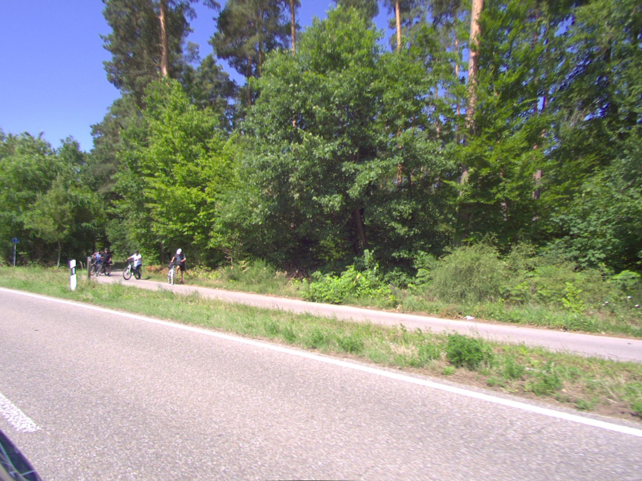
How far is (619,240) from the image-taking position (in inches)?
504

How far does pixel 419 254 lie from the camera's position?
576 inches

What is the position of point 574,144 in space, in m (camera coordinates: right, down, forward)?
(15.68, -5.75, 25.09)

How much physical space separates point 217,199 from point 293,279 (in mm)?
6636

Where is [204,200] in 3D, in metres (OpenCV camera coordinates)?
(-6.18, -2.09, 21.13)

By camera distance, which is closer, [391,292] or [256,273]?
[391,292]

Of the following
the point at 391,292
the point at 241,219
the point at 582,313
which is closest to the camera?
the point at 582,313

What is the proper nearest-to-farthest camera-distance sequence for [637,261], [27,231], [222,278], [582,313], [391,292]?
1. [582,313]
2. [391,292]
3. [637,261]
4. [222,278]
5. [27,231]

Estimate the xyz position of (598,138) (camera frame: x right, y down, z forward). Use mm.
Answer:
(17619, -6271, 25806)

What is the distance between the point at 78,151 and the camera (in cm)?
7589

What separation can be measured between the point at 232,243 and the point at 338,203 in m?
9.30

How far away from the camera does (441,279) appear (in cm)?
1204

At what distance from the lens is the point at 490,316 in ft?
33.7

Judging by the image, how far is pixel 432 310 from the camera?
11.3m

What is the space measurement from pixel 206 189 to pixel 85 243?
62.3 feet

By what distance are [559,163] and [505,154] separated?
2.75m

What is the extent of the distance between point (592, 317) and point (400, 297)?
19.3 feet

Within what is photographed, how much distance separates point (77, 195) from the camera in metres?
32.7

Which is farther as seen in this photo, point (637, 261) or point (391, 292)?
point (637, 261)

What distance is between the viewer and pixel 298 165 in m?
13.8

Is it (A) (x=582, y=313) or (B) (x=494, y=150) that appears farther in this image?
(B) (x=494, y=150)

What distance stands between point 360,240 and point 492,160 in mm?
6659

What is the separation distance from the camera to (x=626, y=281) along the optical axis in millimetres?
11807
